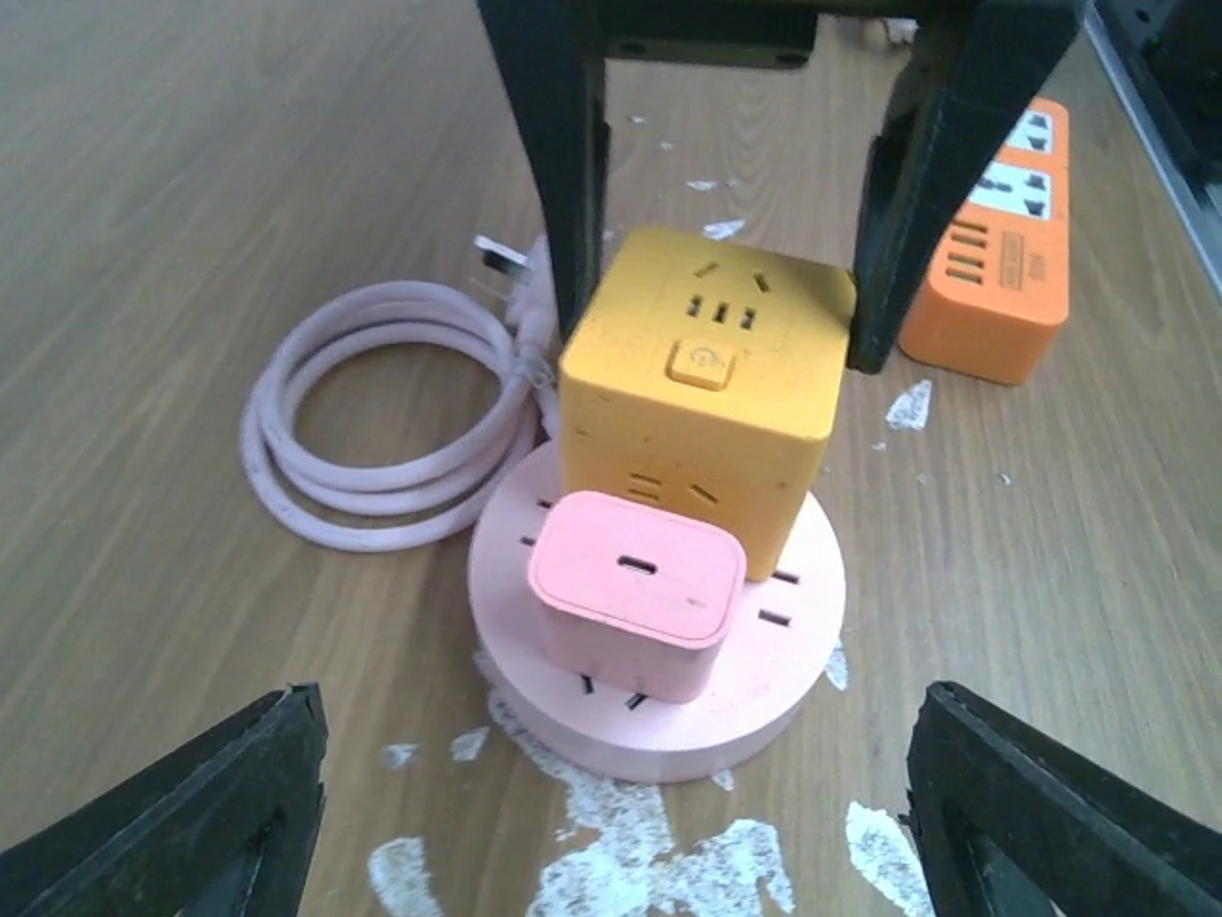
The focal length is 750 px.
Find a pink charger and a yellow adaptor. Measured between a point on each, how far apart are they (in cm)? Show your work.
Pink charger: pixel (634, 583), depth ≈ 14.9 cm
Yellow adaptor: pixel (701, 362), depth ≈ 15.7 cm
Gap across the image ≈ 4.7 cm
Depth gap = 15.7 - 14.9 = 0.8 cm
Straight-line distance = sqrt(gap across the image^2 + depth gap^2) = sqrt(4.7^2 + 0.8^2) = 4.8 cm
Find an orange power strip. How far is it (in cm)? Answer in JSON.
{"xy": [990, 310], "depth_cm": 25.9}
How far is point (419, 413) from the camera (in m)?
0.266
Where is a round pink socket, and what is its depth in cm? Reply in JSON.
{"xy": [631, 736], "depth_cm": 17.5}
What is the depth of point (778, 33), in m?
0.171
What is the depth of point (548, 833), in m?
0.188
